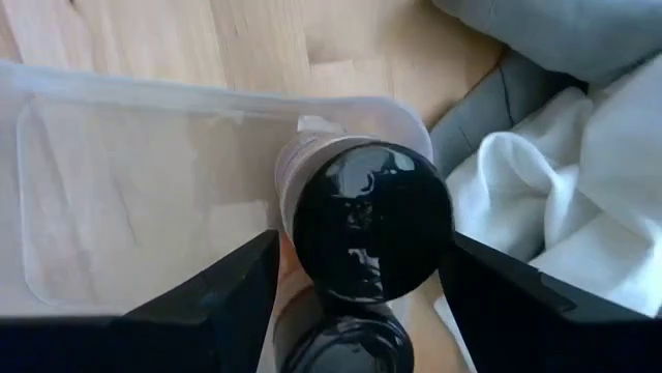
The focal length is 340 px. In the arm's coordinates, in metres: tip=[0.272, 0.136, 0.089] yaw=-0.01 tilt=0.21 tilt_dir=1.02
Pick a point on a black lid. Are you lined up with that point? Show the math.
Black lid: at (373, 224)
Where the gripper would land: (362, 242)
Gap right in the picture ~ -0.001 m
Gap up in the picture ~ 0.013 m
Picture right, in the arm's axes = (cos(yaw), sin(yaw)) = (cos(-0.01), sin(-0.01)) = (1.000, -0.010)
Picture up, in the arm's axes = (-sin(yaw), cos(yaw)) = (0.010, 1.000)
Move = gap right * picture right + gap up * picture up = -0.001 * (1.000, -0.010) + 0.013 * (0.010, 1.000) = (-0.001, 0.013) m
Target = tip + move = (0.272, 0.136) + (-0.001, 0.013) = (0.271, 0.149) m
Length of the move = sqrt((-0.001)**2 + 0.013**2) = 0.013 m
Lined up (within 0.02 m)? 0.013 < 0.02, so yes
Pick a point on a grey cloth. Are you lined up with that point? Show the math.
Grey cloth: at (587, 37)
Where the gripper would land: (362, 242)
Gap right in the picture ~ 0.105 m
Gap up in the picture ~ 0.075 m
Picture right, in the arm's axes = (cos(yaw), sin(yaw)) = (cos(-0.01), sin(-0.01)) = (1.000, -0.010)
Picture up, in the arm's axes = (-sin(yaw), cos(yaw)) = (0.010, 1.000)
Move = gap right * picture right + gap up * picture up = 0.105 * (1.000, -0.010) + 0.075 * (0.010, 1.000) = (0.106, 0.074) m
Target = tip + move = (0.272, 0.136) + (0.106, 0.074) = (0.378, 0.210) m
Length of the move = sqrt(0.106**2 + 0.074**2) = 0.129 m
Lined up (within 0.02 m)? 0.129 >= 0.02, so no
